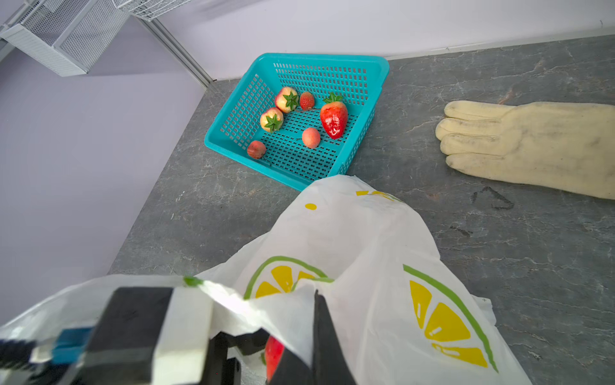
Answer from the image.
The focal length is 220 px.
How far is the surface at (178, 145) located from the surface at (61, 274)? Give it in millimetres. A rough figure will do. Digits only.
434
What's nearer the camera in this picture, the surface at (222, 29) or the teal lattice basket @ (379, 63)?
teal lattice basket @ (379, 63)
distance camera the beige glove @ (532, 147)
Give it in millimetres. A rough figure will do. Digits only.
319
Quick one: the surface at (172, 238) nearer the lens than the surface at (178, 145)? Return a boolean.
True
